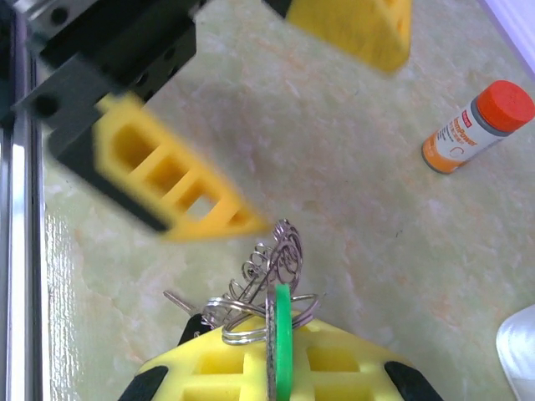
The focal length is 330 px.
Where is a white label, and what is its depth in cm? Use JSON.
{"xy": [463, 138], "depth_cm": 34.9}
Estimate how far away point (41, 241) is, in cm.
26.6
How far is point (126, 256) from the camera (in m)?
0.277
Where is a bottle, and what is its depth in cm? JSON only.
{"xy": [502, 109], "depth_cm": 30.8}
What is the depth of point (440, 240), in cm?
36.3
